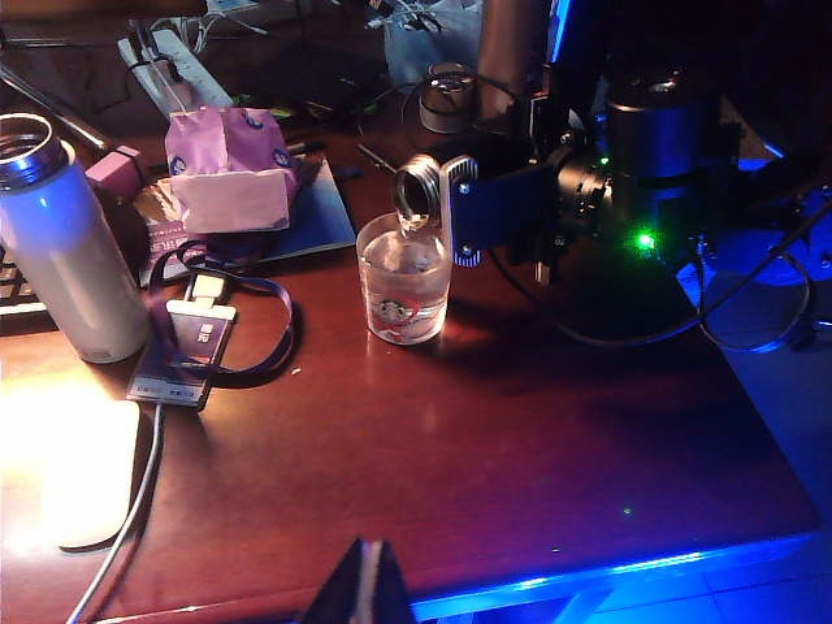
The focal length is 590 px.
How far past the fingertips, in the pointing direction, is the black thermos near (419, 191)? Around 35.8 cm.
